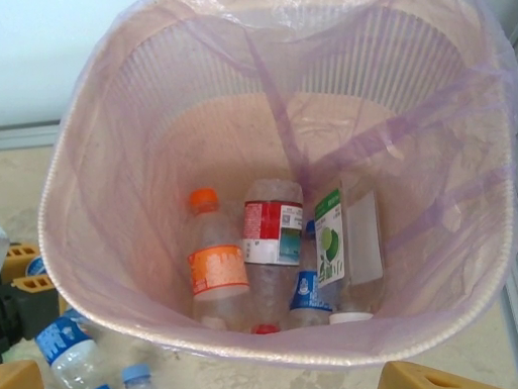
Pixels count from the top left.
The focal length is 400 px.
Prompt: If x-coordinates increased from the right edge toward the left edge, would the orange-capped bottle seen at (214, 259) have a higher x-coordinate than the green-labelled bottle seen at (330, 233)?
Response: yes

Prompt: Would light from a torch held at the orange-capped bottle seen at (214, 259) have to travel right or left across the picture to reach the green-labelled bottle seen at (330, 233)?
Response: right

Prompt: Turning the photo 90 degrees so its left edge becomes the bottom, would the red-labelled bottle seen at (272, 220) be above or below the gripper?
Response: above

